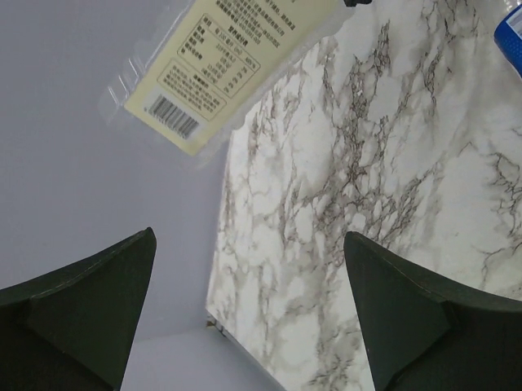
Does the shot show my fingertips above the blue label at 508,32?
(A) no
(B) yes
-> (A)
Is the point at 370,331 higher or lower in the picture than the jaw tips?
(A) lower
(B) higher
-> (A)
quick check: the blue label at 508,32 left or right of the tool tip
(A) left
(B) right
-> (B)
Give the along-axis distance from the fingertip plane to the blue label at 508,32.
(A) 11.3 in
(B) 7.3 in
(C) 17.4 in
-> (B)
